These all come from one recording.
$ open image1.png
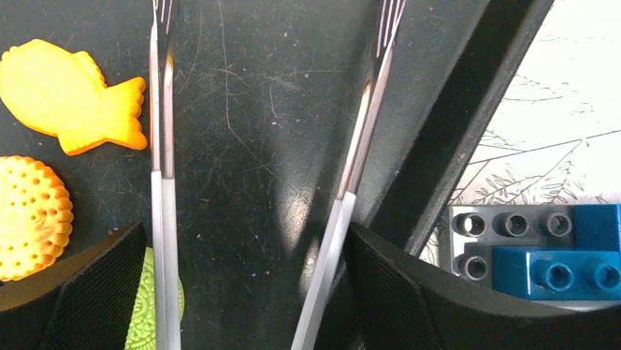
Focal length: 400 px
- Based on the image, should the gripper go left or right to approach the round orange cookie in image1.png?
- Left
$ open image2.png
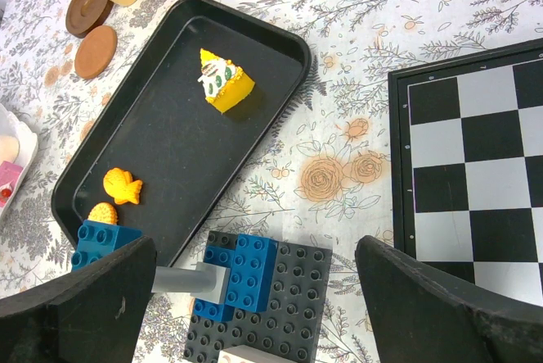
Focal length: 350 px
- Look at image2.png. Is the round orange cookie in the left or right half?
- Left
